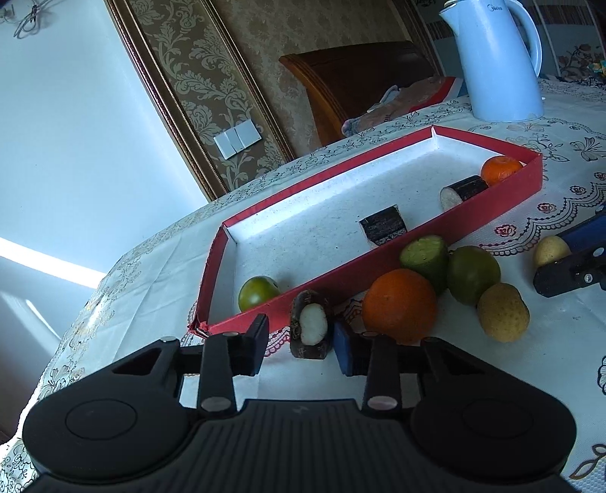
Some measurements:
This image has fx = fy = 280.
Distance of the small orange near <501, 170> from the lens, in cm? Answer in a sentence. The small orange near <501, 170> lies at roughly 18.9 centimeters from the camera.
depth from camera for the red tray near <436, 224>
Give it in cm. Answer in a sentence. The red tray near <436, 224> has a depth from the camera of 17.8 centimeters.
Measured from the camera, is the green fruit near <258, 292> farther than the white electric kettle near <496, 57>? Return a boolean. false
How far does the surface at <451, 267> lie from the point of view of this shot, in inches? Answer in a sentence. The distance between the lens and the surface at <451, 267> is 5.8 inches.
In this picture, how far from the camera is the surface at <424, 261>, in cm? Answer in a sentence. The distance between the lens and the surface at <424, 261> is 15.6 centimeters.
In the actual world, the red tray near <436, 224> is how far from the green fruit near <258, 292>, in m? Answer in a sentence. The direct distance between the red tray near <436, 224> and the green fruit near <258, 292> works out to 0.136 meters.
